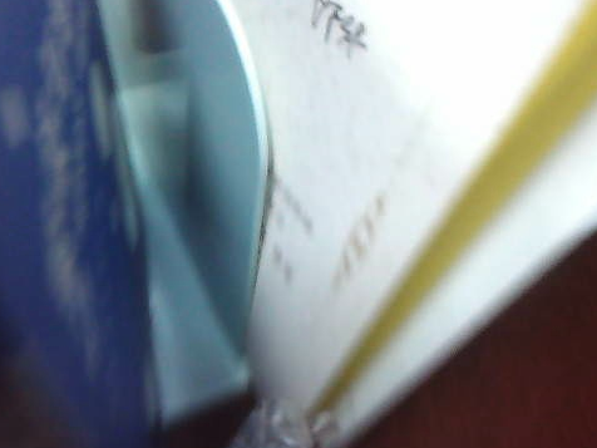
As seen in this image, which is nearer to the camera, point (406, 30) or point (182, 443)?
point (406, 30)

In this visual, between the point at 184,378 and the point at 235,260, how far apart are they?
0.227 ft

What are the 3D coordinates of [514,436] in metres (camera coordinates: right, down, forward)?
(0.100, 0.098, 0.262)

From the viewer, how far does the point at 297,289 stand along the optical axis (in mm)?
192

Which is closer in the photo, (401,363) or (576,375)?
(401,363)

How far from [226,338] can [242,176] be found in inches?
3.98

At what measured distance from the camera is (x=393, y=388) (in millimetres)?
200

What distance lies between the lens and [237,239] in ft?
0.697

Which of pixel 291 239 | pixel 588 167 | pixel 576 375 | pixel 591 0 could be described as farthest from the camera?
pixel 576 375

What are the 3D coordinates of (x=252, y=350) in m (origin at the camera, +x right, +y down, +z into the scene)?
(-0.019, 0.053, 0.242)

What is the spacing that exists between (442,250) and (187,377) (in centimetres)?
15.4

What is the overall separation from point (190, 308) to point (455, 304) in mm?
145

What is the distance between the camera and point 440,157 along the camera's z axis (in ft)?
0.408

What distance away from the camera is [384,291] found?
157mm

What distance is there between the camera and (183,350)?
0.263m

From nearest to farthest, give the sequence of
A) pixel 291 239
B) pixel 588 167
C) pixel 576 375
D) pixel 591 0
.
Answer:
pixel 591 0 < pixel 588 167 < pixel 291 239 < pixel 576 375

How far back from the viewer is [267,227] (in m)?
0.191

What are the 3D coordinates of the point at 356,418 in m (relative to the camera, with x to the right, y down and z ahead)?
(0.023, 0.075, 0.221)

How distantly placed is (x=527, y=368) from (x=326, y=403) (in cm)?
12.4

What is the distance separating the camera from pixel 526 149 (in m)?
0.121

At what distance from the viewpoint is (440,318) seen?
17.2 cm

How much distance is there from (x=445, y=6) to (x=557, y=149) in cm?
4.4

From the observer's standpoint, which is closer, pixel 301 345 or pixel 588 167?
pixel 588 167
